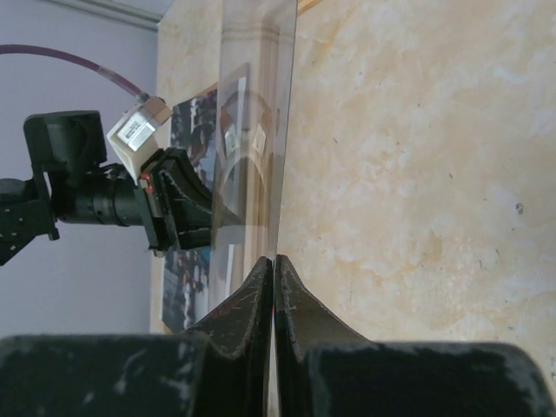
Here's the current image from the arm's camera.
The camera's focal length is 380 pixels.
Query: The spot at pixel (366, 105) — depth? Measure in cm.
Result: Approx. 29 cm
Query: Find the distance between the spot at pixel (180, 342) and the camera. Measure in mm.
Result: Approx. 33 mm
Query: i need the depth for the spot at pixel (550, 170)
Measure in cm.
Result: Approx. 18 cm
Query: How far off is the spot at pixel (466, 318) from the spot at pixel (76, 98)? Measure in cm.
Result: Approx. 82 cm
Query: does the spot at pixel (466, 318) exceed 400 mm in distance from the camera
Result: No
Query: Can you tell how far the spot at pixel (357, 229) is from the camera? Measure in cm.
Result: Approx. 29 cm
